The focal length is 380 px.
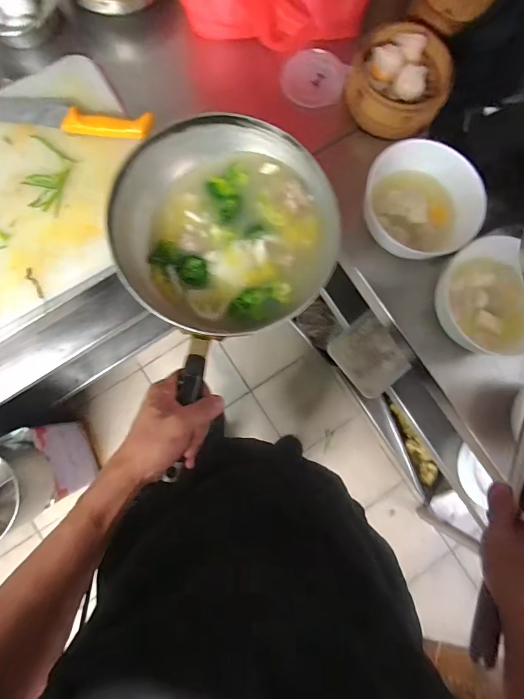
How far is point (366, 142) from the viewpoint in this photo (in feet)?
2.259

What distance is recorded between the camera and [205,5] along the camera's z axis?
24.83 inches

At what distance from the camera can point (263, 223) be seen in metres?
0.515

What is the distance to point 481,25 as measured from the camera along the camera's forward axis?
62.8cm

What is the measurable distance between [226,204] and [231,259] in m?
0.078

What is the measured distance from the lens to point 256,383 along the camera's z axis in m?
1.451

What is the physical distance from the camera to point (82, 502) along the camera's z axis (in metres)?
0.368

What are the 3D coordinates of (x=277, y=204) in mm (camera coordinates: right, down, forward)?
(21, -197, 516)

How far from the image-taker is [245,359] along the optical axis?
143.5 cm

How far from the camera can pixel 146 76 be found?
80.4 centimetres

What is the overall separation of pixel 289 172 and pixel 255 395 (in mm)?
1029

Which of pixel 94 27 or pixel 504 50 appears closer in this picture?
pixel 504 50

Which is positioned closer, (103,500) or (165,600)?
(103,500)

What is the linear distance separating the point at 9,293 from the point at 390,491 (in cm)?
134.8

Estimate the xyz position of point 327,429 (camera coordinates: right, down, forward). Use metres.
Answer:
(0.251, 0.307, 1.464)

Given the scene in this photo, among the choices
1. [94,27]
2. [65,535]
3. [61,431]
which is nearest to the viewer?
[65,535]

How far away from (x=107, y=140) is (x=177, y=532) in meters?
0.591

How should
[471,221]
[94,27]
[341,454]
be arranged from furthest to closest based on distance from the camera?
[341,454] → [94,27] → [471,221]

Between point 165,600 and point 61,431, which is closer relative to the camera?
point 165,600

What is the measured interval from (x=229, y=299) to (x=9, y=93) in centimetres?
50.8

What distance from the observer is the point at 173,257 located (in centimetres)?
51.7

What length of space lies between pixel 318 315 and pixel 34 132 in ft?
2.517

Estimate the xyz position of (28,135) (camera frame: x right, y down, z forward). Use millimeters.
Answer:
(-375, -344, 611)
